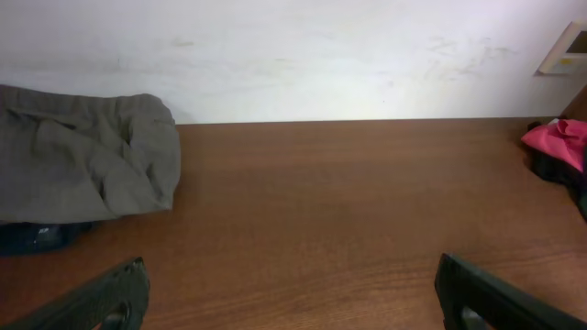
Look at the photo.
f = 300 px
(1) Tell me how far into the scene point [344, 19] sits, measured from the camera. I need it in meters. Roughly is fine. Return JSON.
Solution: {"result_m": 0.57}
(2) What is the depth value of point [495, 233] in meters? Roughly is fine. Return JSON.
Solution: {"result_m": 0.51}
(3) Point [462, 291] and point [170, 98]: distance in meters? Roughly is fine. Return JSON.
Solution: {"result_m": 0.61}
